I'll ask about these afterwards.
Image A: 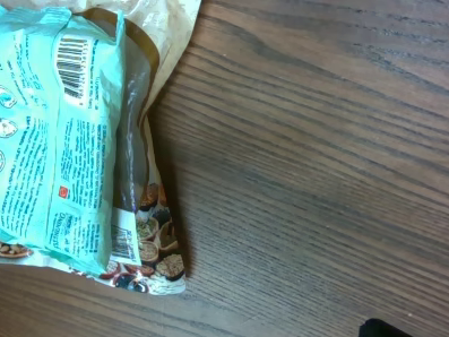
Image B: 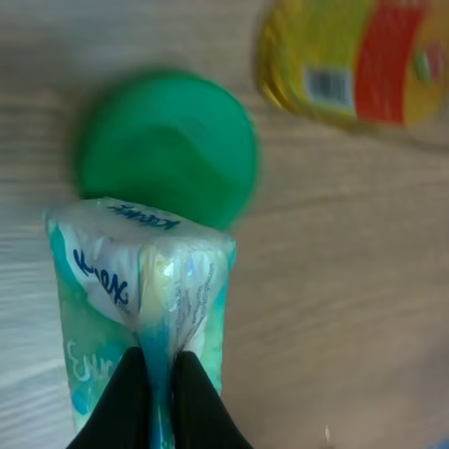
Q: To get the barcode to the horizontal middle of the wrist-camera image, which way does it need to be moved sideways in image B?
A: Left
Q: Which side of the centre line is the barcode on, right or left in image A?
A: Left
